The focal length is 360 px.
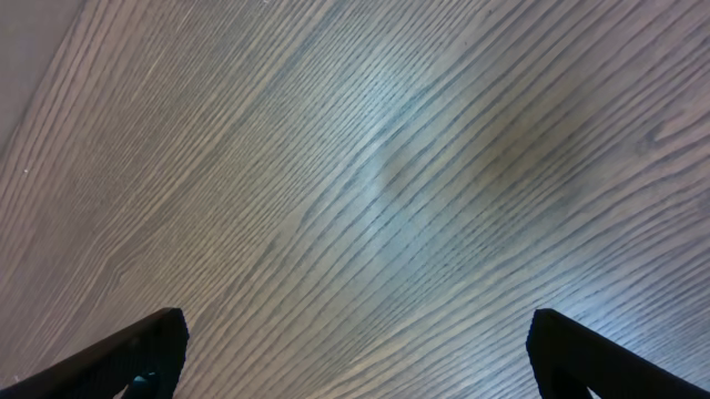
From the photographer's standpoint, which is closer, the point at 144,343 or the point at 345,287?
the point at 144,343

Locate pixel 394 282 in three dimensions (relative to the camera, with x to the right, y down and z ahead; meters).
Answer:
(0.033, 0.065, 0.279)

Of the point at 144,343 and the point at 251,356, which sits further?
the point at 251,356

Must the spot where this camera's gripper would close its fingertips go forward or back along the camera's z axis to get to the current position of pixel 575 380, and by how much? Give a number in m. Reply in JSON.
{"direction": "back", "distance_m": 0.018}

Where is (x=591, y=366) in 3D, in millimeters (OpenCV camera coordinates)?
(47, 33, 70)

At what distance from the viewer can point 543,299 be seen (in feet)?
0.832

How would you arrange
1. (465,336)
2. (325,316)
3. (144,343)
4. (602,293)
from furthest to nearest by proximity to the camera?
1. (325,316)
2. (465,336)
3. (602,293)
4. (144,343)

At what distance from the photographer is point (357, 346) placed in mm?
299

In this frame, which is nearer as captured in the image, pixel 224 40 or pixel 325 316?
pixel 224 40

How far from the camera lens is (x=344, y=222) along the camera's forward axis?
0.919ft

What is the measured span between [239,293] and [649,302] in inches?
12.19

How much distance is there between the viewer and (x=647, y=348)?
0.243 metres

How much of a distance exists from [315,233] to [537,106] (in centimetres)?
18.2

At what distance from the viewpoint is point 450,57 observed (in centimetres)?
23.7

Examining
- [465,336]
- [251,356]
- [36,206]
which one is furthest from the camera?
[36,206]

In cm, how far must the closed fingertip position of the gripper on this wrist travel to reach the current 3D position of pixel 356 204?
18.2

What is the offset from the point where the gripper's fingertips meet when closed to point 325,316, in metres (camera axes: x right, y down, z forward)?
(-0.022, 0.064, 0.207)

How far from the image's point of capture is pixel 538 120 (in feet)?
0.761

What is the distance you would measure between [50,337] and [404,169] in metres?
0.436

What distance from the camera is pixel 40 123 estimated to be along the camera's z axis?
13.34 inches

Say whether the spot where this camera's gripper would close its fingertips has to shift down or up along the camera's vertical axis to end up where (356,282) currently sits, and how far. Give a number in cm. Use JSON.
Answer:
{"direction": "down", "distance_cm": 3.2}

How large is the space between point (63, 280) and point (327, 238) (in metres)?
0.302

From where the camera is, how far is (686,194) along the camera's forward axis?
0.719 feet

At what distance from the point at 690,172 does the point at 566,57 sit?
0.336ft

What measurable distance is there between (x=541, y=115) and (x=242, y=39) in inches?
8.67

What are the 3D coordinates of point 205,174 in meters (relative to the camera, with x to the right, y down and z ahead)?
(-0.124, -0.020, 0.304)

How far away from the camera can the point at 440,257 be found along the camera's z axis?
0.266 metres
